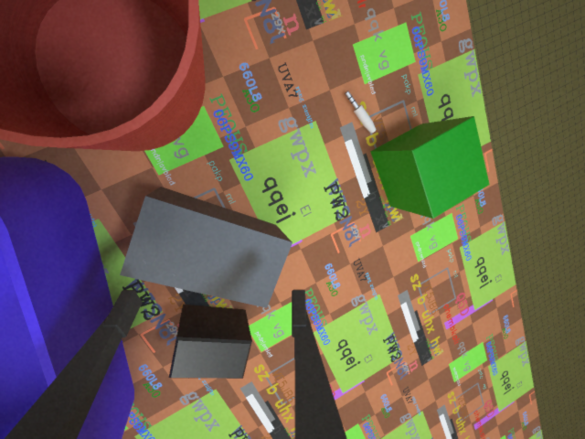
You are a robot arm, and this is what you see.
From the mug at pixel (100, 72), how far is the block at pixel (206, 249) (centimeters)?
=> 11.7
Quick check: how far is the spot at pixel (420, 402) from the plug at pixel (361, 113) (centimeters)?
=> 29.9
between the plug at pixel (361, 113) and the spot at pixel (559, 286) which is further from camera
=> spot at pixel (559, 286)
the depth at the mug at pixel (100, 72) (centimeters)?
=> 16.0
